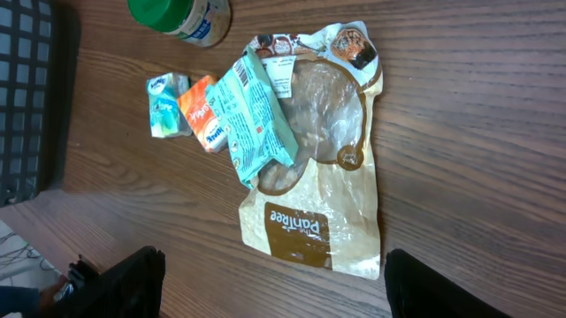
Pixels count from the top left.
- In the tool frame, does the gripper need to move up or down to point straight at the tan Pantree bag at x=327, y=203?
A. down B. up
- A
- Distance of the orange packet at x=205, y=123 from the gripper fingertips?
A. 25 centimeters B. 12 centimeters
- A
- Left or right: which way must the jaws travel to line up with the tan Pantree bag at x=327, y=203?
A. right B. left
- A
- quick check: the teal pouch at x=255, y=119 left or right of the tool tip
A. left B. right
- A
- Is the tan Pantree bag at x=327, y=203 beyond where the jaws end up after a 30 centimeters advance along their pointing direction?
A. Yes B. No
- B
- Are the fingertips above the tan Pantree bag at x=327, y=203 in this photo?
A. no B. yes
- A
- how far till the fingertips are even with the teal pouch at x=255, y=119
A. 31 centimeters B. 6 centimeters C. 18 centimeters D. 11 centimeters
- C
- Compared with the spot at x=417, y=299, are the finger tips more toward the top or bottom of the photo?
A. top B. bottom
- A
